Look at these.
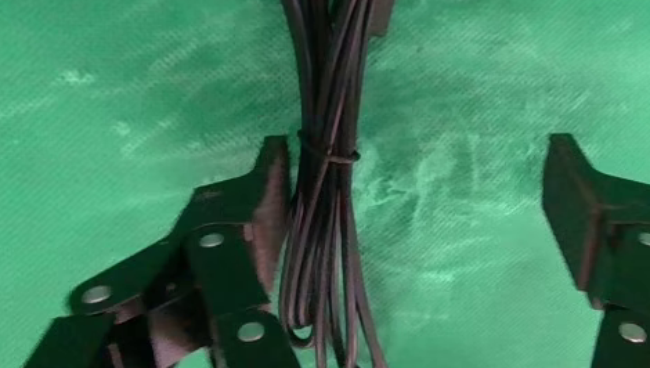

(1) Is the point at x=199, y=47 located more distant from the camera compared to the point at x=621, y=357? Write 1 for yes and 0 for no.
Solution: 1
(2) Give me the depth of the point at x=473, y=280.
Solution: 0.20 meters
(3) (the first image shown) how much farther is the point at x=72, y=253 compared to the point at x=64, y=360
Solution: 0.09 meters
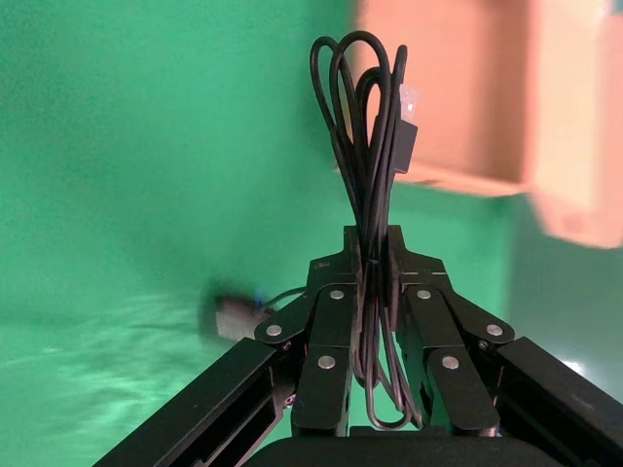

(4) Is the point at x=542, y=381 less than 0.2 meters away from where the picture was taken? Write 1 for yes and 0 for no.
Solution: 1
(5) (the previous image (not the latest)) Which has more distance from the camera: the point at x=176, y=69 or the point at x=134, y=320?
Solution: The point at x=176, y=69
